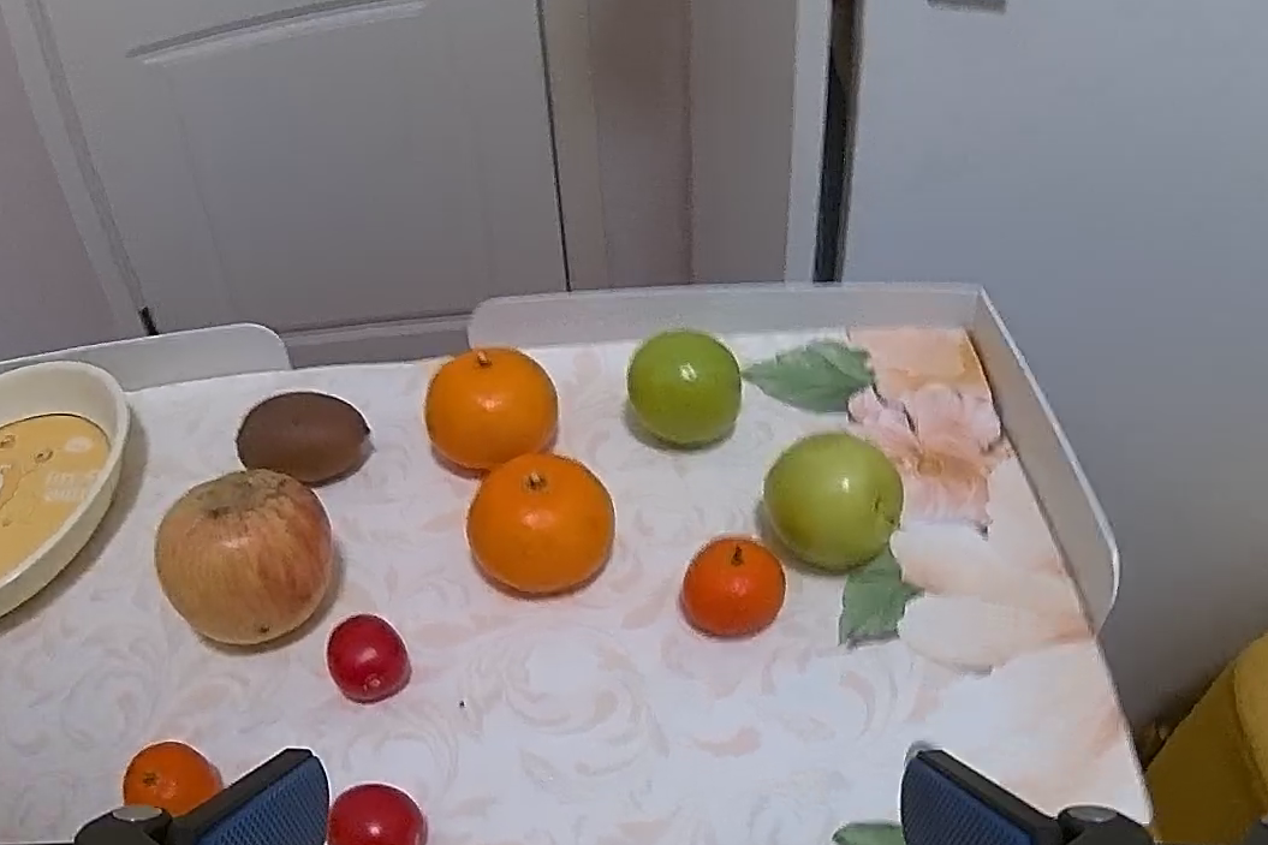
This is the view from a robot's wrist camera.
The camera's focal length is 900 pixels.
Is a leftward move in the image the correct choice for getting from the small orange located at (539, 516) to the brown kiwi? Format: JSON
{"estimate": "yes"}

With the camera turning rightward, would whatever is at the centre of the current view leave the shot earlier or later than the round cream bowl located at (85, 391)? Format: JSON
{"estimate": "later"}

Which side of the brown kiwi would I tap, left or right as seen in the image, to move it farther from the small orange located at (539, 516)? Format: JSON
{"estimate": "right"}

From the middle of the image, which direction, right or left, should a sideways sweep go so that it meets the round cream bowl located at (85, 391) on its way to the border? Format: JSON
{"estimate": "left"}

